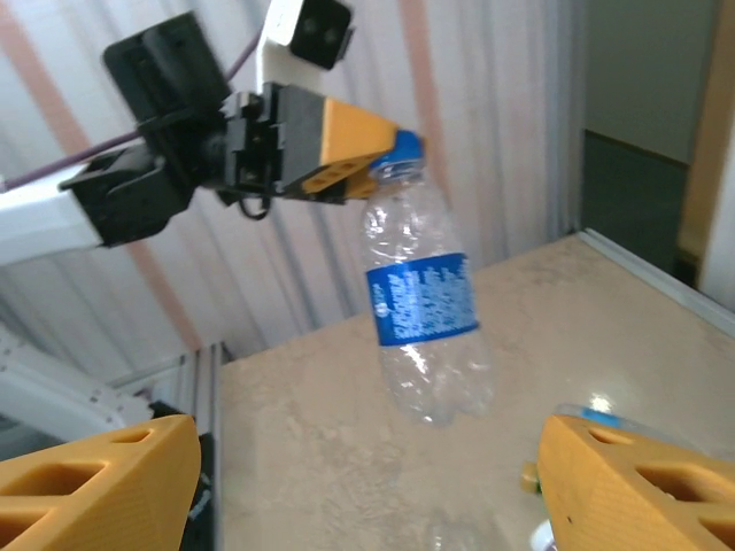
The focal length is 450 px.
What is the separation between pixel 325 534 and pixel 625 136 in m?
2.788

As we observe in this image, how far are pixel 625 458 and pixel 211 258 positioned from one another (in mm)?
765

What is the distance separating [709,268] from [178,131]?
31.46 inches

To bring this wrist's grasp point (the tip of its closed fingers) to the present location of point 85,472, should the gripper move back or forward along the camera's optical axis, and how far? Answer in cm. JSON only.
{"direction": "back", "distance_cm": 2.2}

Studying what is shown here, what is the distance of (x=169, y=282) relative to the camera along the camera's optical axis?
772 millimetres

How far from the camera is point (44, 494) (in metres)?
0.071

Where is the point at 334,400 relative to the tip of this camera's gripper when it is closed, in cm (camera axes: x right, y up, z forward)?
(-4.6, -15.6, 58.2)

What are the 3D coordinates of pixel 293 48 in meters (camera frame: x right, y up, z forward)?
(-0.043, 0.136, 0.274)

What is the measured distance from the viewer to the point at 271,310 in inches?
33.64

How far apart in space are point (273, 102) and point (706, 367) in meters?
0.617

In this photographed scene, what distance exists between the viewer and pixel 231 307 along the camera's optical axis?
827 millimetres

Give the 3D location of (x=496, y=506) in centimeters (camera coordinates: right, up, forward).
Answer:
(14.5, -25.7, 49.3)

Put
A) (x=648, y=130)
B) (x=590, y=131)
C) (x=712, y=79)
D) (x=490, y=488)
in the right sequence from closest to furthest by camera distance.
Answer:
(x=490, y=488), (x=712, y=79), (x=648, y=130), (x=590, y=131)

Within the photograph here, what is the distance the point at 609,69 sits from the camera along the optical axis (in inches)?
98.02

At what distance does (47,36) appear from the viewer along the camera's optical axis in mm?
572

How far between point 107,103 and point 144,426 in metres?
0.680

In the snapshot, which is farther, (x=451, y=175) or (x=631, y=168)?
(x=631, y=168)

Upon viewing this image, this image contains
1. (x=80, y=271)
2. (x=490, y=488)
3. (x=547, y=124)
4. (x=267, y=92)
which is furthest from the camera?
(x=547, y=124)

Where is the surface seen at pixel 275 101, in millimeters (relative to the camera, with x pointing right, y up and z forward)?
(-53, 102, 269)

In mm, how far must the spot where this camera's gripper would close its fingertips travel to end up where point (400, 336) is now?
137

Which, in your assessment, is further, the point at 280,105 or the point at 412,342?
the point at 280,105

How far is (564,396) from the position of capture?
0.587 m

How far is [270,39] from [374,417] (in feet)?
1.643

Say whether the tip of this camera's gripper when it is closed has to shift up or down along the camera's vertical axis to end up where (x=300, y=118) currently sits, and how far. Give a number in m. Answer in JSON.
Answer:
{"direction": "up", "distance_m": 0.121}

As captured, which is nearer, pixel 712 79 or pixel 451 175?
pixel 712 79

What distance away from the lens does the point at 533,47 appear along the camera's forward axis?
0.736 m

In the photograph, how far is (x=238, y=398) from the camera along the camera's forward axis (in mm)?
726
